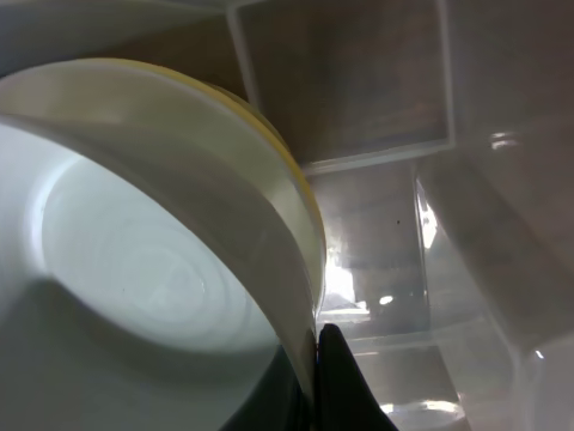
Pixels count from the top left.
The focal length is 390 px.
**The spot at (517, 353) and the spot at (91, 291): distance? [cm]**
21.0

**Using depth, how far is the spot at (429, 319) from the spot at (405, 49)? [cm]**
13.4

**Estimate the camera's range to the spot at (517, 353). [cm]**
20.2

